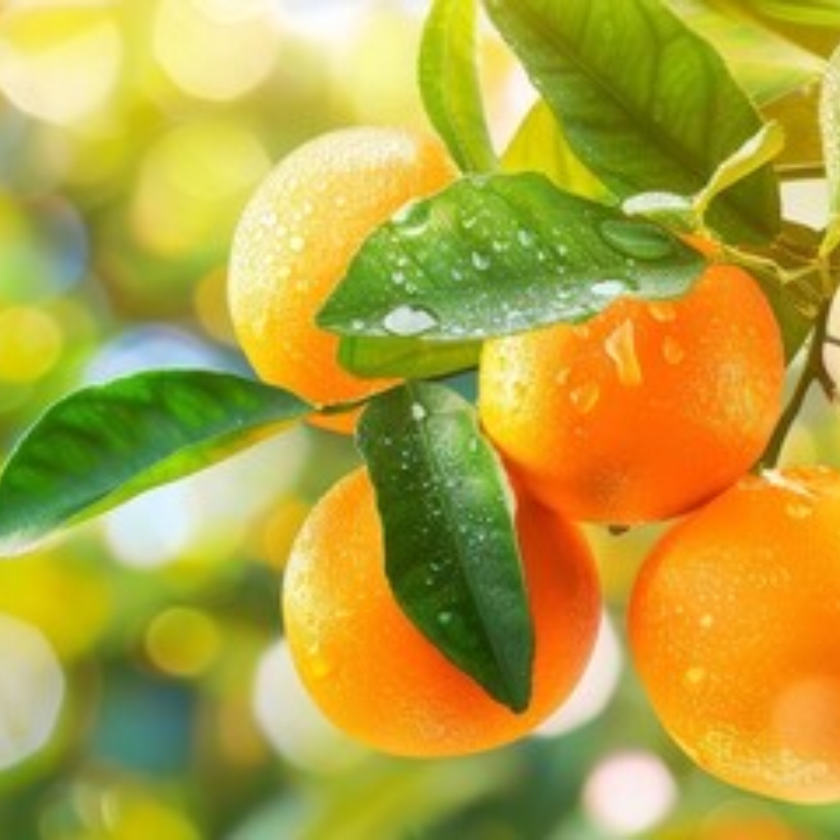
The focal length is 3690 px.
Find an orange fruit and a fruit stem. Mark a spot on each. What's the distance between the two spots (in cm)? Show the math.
Orange fruit: at (799, 635), depth ≈ 79.8 cm
Fruit stem: at (803, 390), depth ≈ 81.7 cm
Offset in the image plane ≈ 5.3 cm
Depth offset = 81.7 - 79.8 = 1.9 cm
Straight-line distance = sqrt(offset in the image plane^2 + depth offset^2) = sqrt(5.3^2 + 1.9^2) = 5.6 cm
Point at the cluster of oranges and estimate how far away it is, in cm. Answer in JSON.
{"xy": [747, 551], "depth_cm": 80.2}
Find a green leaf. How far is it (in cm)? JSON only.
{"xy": [502, 264], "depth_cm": 73.9}
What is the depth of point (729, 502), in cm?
81.7
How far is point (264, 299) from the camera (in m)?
0.831
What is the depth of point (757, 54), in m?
0.835
